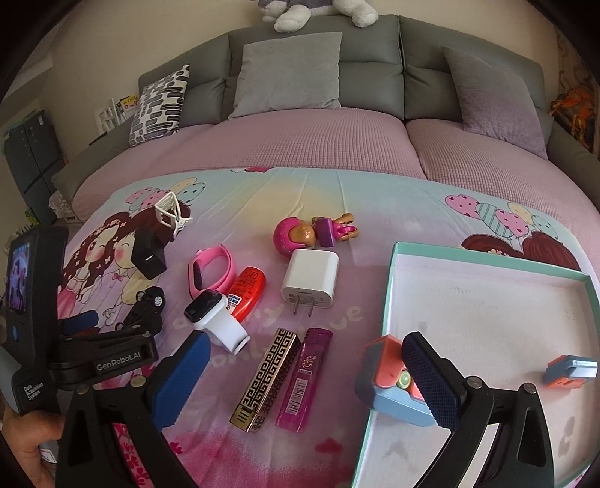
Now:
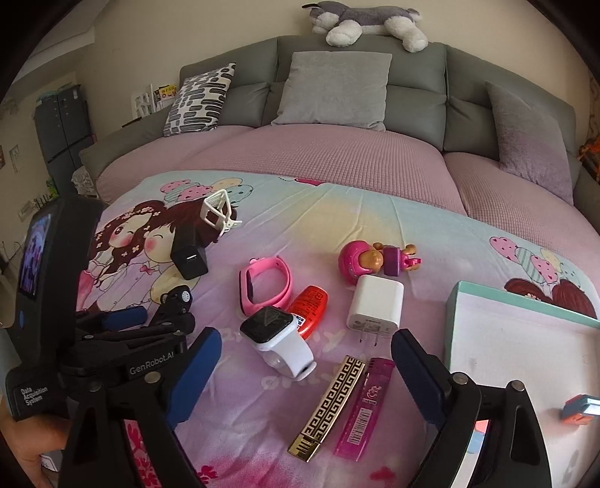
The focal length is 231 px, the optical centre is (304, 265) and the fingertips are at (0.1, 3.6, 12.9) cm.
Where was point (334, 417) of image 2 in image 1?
[268, 387]
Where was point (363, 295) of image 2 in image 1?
[293, 269]
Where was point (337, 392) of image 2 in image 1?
[270, 364]
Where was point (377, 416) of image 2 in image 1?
[315, 386]
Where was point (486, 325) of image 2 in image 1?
[437, 286]
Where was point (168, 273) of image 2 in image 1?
[135, 276]
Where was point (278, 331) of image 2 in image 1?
[209, 310]
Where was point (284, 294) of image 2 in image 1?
[225, 277]
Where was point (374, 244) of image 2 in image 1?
[312, 219]
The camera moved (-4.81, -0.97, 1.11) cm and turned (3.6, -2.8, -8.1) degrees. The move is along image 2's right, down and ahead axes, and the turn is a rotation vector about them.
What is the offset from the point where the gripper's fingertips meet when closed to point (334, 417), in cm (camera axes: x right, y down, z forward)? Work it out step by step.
In image 1: (268, 387)
Lens distortion: too large to triangulate
Depth by eye: about 12.2 cm
Right of the camera: about 1.9 cm
Down from the camera: about 9.6 cm
Offset = (right, down, depth) - fingertips = (1.9, 9.6, 12.2) - (0.1, 3.6, 12.9) = (1.8, 6.0, -0.7) cm
Is that point where the fingertips would close? no
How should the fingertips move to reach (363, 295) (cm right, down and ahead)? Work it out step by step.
In image 1: (293, 269)
Lens distortion: small
Without the rotation = (293, 269) rotated by (-3.6, 2.8, 8.1) degrees = (303, 283)
Shift in x = 303 - 363 = -60 px
Pixels from centre = 303 - 304 = -1 px
Depth = (focal length * move right - pixels from centre * move ahead) / shift = (231 * (-4.81) - (-1) * 1.11) / (-60) = (-1111.11 - (-1.11)) / (-60) = -1110 / (-60) = 18.5 cm
Right of the camera: about 4.9 cm
Down from the camera: about 2.5 cm
Offset = (right, down, depth) - fingertips = (4.9, 2.5, 18.5) - (0.1, 3.6, 12.9) = (4.8, -1.1, 5.6) cm
Is that point where the fingertips would close? no
